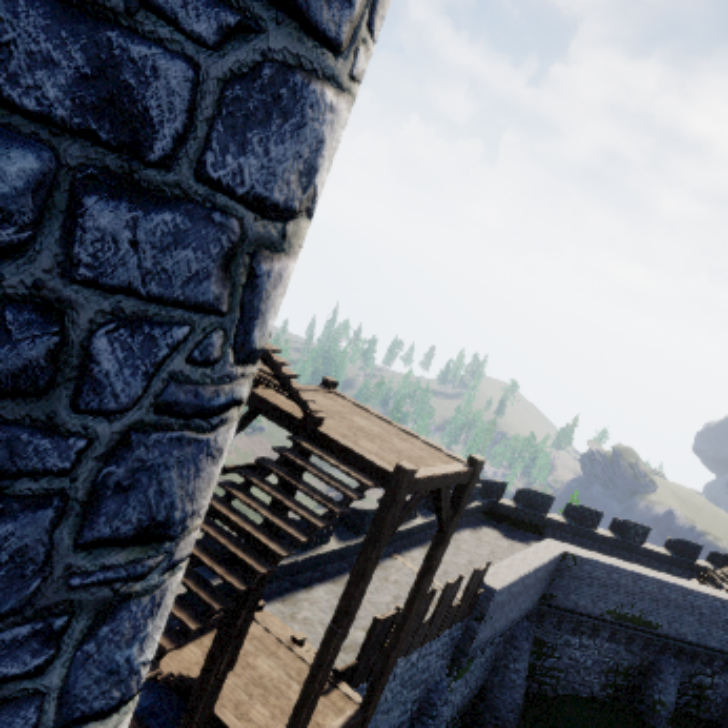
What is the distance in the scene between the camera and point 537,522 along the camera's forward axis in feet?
107

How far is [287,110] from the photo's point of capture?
2.52 m

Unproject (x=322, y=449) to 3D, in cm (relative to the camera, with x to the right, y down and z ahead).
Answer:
(-69, 147, 1137)

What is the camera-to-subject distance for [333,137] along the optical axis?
2878 mm

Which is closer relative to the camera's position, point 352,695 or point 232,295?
point 232,295

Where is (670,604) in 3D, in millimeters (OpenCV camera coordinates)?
(14215, 11252, 30311)

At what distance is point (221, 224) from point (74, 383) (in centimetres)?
76

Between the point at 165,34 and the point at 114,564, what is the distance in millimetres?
1953

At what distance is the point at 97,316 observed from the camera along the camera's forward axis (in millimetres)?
2222

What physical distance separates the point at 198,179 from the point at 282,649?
14706 millimetres

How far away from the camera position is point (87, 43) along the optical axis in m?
1.88

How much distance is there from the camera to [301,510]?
32.9 ft

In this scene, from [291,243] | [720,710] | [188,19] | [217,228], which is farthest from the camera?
[720,710]

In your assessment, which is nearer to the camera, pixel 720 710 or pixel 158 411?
pixel 158 411

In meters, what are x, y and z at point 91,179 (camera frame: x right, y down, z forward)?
(-0.80, -0.53, 2.03)

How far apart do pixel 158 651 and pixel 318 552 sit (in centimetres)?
1184

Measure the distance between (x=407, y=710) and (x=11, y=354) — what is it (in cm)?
2201

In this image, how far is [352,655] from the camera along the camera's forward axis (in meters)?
17.0

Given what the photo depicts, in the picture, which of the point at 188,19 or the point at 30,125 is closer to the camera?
the point at 30,125

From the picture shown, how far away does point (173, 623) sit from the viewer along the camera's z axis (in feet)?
50.3

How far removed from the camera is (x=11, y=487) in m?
2.21

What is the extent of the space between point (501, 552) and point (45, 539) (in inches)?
1110

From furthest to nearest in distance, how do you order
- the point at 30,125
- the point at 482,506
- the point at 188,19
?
the point at 482,506 → the point at 188,19 → the point at 30,125
